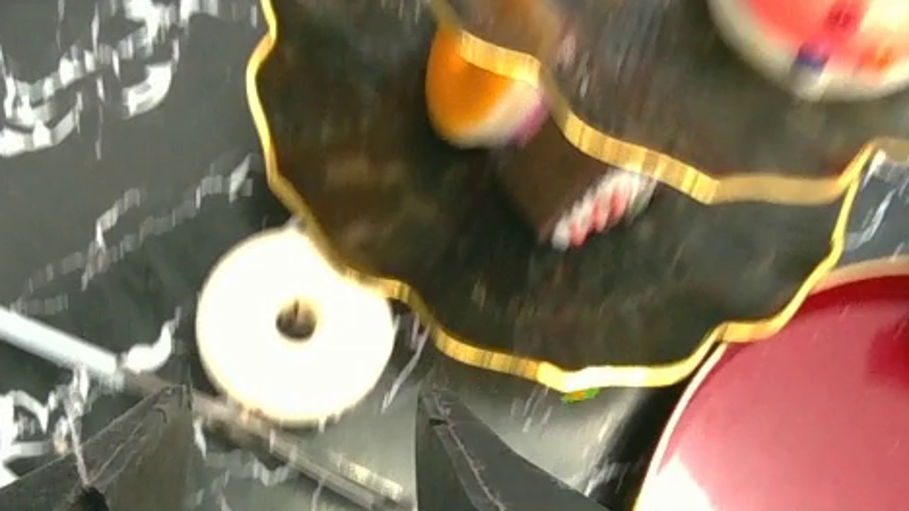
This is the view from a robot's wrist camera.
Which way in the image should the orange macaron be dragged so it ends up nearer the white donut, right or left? left
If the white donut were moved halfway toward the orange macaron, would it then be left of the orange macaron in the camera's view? yes
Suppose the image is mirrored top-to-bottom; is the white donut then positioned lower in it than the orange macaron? no
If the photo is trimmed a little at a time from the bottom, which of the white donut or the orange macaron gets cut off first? the white donut
